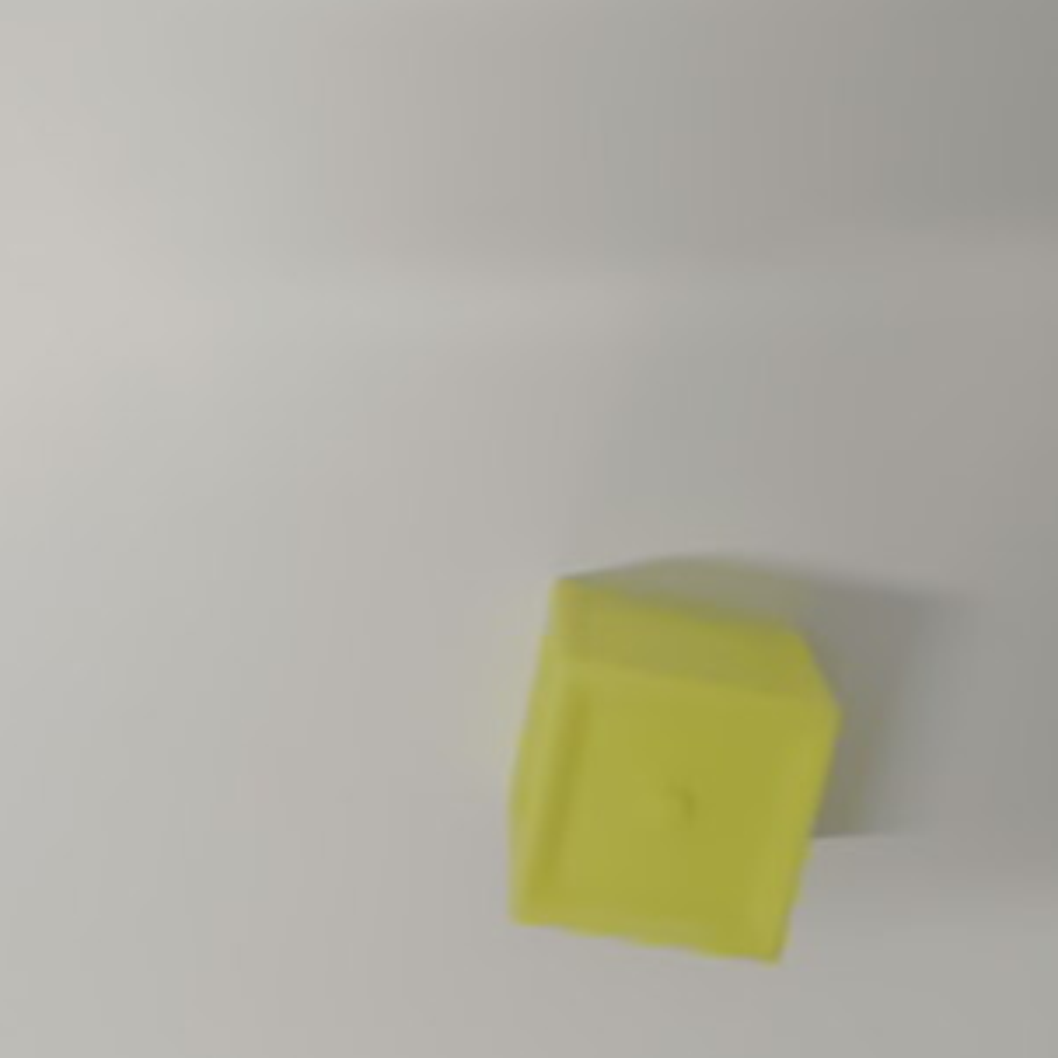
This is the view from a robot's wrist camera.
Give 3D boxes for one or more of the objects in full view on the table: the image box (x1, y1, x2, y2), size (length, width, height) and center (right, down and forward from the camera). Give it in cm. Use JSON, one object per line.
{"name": "yellow cube", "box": [513, 580, 838, 960], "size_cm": [5.7, 5.7, 5.1], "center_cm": [2.6, 4.6, 35.6]}

